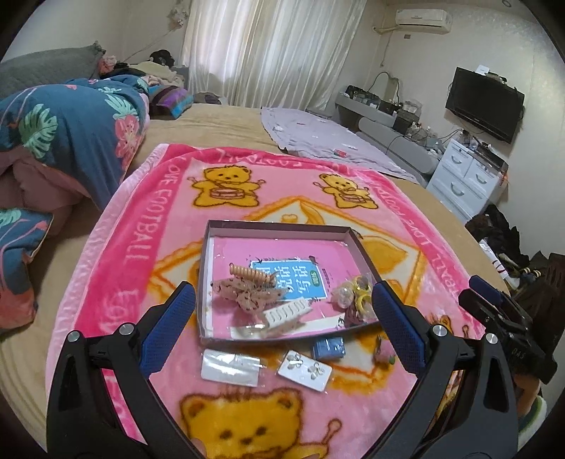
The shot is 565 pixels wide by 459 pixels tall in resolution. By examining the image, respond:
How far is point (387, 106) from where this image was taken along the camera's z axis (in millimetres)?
2094

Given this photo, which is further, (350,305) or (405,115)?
(405,115)

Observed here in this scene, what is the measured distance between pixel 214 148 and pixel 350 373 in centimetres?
69.1

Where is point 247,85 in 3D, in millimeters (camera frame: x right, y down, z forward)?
(-417, -1692, 2234)

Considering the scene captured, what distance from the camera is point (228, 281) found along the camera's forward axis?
0.284 m

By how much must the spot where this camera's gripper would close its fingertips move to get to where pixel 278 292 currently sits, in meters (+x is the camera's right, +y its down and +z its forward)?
(-0.004, 0.062, 0.171)

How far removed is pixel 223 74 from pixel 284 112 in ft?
4.291

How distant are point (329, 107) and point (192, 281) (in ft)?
10.169

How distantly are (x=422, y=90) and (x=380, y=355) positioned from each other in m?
2.651

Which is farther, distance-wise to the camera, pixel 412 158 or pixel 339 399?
pixel 412 158

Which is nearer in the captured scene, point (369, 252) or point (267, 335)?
point (267, 335)

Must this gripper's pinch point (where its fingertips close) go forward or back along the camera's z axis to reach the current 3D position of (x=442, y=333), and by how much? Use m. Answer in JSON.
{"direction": "back", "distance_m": 0.072}

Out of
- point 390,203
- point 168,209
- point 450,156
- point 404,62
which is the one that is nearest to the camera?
point 168,209

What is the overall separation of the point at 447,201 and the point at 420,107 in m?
1.205

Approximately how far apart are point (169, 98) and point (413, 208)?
4.435 ft

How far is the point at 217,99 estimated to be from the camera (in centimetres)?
211.5

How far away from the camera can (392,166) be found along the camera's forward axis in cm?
102.8

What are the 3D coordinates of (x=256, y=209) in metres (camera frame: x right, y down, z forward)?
(-0.059, -0.035, 0.502)

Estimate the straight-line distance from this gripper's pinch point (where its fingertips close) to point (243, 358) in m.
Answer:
0.169

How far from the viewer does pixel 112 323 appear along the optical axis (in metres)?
0.220

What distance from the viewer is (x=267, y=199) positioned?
1.791 feet

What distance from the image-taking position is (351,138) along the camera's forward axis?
4.372 ft

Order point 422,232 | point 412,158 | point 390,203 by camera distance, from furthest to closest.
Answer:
point 412,158 > point 390,203 > point 422,232

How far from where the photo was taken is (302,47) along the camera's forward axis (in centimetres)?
202.8

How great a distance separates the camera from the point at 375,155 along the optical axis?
1.140 meters

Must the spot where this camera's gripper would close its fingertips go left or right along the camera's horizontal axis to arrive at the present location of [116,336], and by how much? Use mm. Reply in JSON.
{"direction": "left", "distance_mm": 61}

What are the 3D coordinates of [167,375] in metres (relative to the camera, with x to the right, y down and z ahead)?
(-0.143, 0.188, 0.195)
